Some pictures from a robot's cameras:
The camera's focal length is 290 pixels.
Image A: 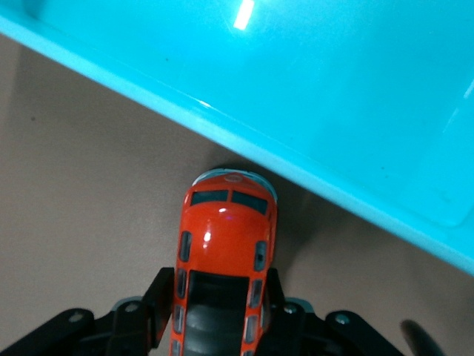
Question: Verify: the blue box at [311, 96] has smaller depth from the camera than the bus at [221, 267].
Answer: No

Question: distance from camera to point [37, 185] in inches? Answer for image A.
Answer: Somewhere near 7.3 inches.

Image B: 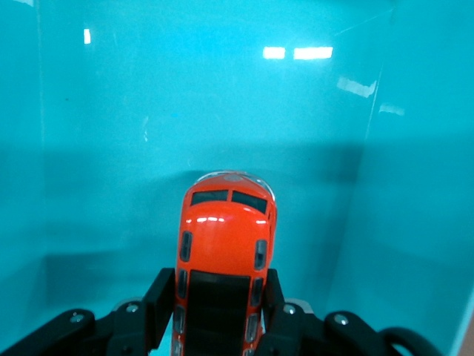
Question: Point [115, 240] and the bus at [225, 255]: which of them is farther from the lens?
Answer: It would be point [115, 240].

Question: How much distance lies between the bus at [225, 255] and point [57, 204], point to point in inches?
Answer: I get 5.0 inches.

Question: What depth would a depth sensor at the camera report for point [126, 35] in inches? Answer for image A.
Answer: Close to 6.7 inches.

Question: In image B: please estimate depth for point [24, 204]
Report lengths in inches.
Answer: Maybe 6.4 inches.

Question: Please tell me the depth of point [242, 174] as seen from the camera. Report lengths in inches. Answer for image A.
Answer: That's 6.3 inches.

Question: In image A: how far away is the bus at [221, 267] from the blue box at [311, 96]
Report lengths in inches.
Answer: Just about 4.3 inches.

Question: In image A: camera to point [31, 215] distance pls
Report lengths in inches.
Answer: Estimated at 7.4 inches.

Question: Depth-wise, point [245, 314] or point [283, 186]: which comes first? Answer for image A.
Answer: Point [245, 314] is in front.

